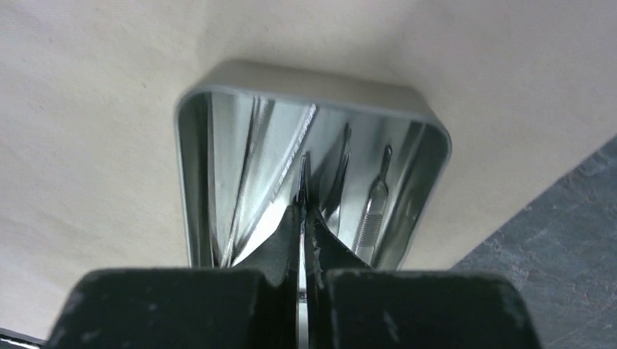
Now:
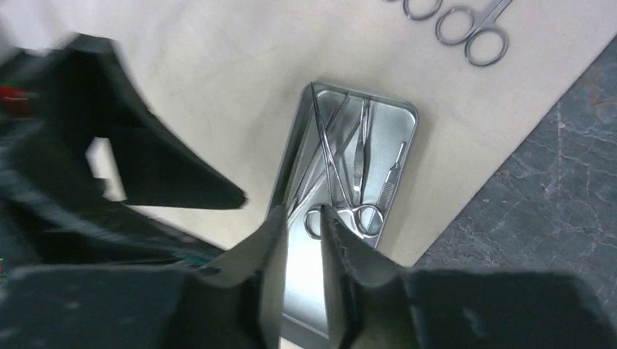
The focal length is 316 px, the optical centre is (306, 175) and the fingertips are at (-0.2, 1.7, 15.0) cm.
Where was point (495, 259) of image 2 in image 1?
[526, 267]
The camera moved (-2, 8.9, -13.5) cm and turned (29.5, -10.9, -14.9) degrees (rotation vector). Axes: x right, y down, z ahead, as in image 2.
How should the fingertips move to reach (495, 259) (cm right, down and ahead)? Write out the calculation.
Same point in image 1: (526, 267)
Lens distortion: small
Corrected for the turn = (526, 267) rotated by (-29.5, 10.9, 14.9) degrees = (702, 685)
Disparity in y = 685 - 259 = 426 px
Pixels from centre = 685 - 175 = 510 px
Depth = (focal length * move down - pixels from centre * move ahead) / disparity = (316 * 8.9 - 510 * (-13.5)) / 426 = (2812.4 - (-6885)) / 426 = 9697.4 / 426 = 22.8 cm
Right of the camera = (x - centre x) * depth / focal length = (495 - 306) * 22.8 / 316 = 13.6 cm
Down from the camera = (y - centre y) * depth / focal length = (259 - 175) * 22.8 / 316 = 6.1 cm
From the fingertips = (right, down, depth) - fingertips = (13.6, 6.1, 22.8) - (-0.2, 1.7, 15.0) = (13.8, 4.4, 7.8) cm
If I closed now, would that point be between the fingertips? no
